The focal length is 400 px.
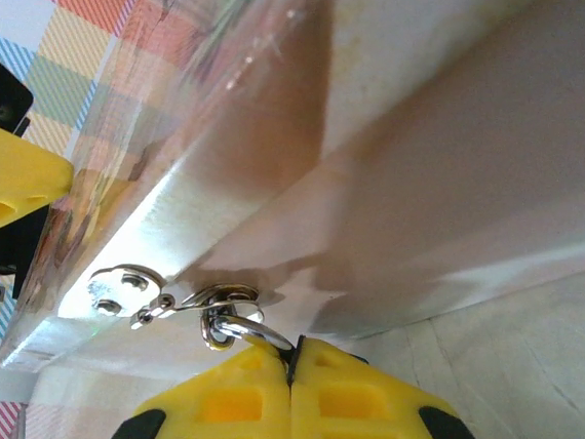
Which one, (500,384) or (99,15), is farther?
(99,15)

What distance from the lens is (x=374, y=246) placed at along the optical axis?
0.080m

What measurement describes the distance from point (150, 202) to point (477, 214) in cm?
5.6

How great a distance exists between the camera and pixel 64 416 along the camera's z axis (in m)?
0.388

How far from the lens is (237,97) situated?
50 mm

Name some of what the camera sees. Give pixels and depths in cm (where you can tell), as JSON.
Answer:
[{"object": "clasp", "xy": [125, 287], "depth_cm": 8.4}, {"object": "small silvery ring", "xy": [252, 329]}]

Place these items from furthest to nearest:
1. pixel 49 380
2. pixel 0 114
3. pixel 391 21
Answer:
pixel 49 380, pixel 0 114, pixel 391 21

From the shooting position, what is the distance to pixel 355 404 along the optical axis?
7.3 centimetres

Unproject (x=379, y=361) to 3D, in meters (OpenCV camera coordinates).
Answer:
(0.025, 0.042, 0.119)

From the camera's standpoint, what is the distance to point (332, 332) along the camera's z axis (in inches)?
4.77

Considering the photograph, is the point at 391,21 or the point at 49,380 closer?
the point at 391,21

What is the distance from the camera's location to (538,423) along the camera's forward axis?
83mm

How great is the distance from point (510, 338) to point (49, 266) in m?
0.137

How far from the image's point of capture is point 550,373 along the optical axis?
8.4 centimetres

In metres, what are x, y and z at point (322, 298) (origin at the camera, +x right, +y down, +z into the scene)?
(0.007, 0.020, 0.100)

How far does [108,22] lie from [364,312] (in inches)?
29.10

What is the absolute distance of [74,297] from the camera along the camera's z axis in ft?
0.298

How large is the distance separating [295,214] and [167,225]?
23mm
